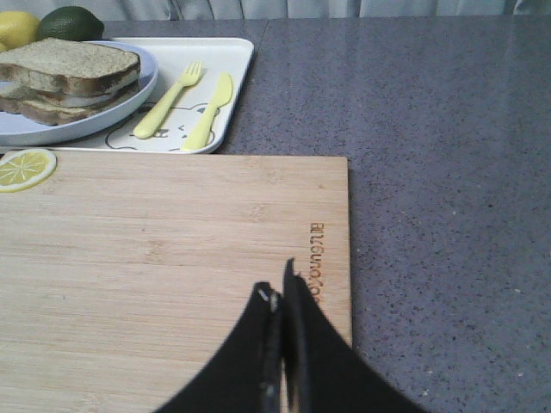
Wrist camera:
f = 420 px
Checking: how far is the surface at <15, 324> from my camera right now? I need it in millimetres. 279 millimetres.
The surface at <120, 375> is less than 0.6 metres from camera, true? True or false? True.
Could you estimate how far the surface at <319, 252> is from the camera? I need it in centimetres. 31 centimetres.
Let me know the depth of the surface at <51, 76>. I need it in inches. 16 inches.
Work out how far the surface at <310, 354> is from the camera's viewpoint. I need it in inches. 3 inches.
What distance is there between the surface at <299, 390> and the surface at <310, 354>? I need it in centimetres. 1 centimetre.
